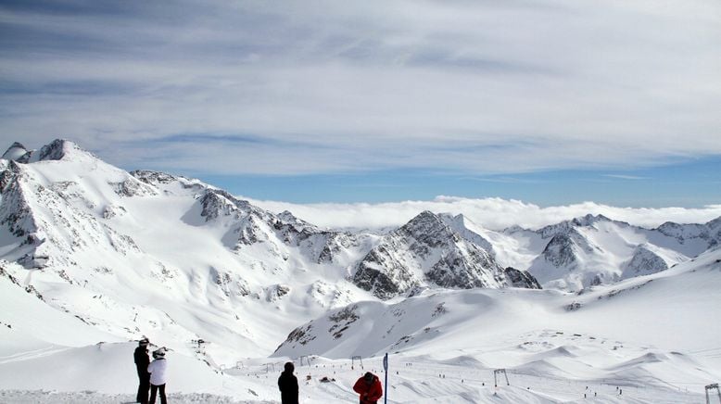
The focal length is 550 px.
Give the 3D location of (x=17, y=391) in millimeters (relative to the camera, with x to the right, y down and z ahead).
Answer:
(-12147, 6705, 19328)

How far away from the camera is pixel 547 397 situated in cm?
3419

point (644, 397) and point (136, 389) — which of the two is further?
point (644, 397)

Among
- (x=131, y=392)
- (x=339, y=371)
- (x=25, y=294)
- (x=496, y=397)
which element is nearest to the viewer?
(x=131, y=392)

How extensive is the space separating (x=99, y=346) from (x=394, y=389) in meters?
18.8

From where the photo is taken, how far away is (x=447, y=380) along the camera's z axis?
131 ft

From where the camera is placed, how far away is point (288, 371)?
16.0 metres

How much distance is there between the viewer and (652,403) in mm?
32906

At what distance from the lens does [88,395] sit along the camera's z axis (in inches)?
774

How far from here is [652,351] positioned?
5997 cm

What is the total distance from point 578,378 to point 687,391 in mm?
9427

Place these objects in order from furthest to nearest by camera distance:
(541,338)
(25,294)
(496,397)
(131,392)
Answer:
(541,338) → (25,294) → (496,397) → (131,392)

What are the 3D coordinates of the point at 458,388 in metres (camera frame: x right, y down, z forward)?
(6.33, 12.08, 35.34)

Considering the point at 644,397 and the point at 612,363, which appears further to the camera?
the point at 612,363

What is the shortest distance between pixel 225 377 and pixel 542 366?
115 ft

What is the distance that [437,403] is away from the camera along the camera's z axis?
95.9 ft

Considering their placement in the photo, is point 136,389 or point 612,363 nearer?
point 136,389

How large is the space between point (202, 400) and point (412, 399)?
1720 cm

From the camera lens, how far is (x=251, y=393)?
82.9 feet

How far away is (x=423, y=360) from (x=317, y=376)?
1921cm

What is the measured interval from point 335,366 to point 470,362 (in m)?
13.9

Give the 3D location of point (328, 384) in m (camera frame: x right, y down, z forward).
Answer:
(-2.21, 12.59, 37.78)

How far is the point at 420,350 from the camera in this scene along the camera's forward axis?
246 ft
